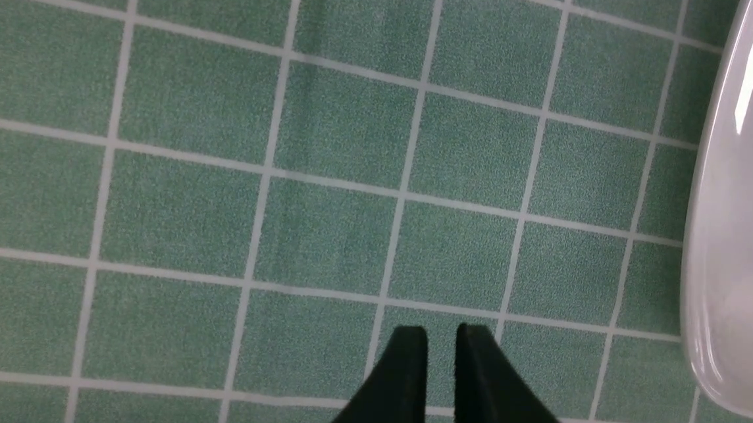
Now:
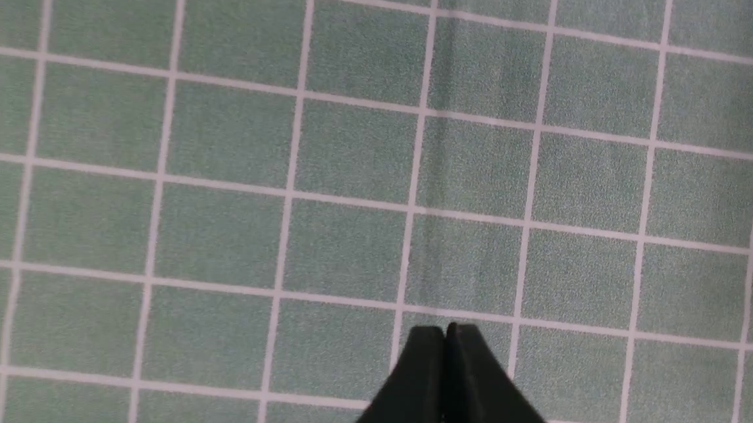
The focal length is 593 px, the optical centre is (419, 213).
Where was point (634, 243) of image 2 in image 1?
[514, 221]
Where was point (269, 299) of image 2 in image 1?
[82, 270]
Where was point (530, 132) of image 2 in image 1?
[413, 91]
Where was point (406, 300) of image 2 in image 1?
[255, 277]
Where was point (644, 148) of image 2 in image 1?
[535, 119]
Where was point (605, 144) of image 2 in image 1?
[494, 111]
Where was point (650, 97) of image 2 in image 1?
[547, 63]
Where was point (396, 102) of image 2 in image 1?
[254, 40]
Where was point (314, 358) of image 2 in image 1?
[141, 340]
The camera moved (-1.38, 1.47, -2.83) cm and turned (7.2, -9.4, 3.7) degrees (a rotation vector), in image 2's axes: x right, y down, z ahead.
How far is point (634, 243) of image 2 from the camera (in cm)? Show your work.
Match in image 1: (514, 221)
Lens distortion: small
Corrected for the turn = (514, 221) rotated by (-7.2, 9.4, -3.7) degrees = (622, 288)
Shift in y = 288 − 243 = 45 px
Pixels from centre = 288 − 213 = 75 px
Depth = (focal length × move down − pixels from centre × move ahead) ÷ shift = (593 × 1.47 − 75 × (-2.83)) ÷ 45 = (871.71 − (-212.25)) ÷ 45 = 1083.96 ÷ 45 = 24.1 cm
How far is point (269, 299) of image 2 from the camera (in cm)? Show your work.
Match in image 1: (82, 270)
Lens distortion: small
Corrected for the turn = (82, 270) rotated by (-7.2, 9.4, -3.7) degrees = (201, 357)
Shift in x = 201 − 269 = -68 px
Pixels from centre = 201 − 419 = -218 px
Depth = (focal length × move right − pixels from centre × move ahead) ÷ shift = (593 × (-1.38) − (-218) × (-2.83)) ÷ (-68) = (-818.34 − 616.94) ÷ (-68) = -1435.28 ÷ (-68) = 21.1 cm
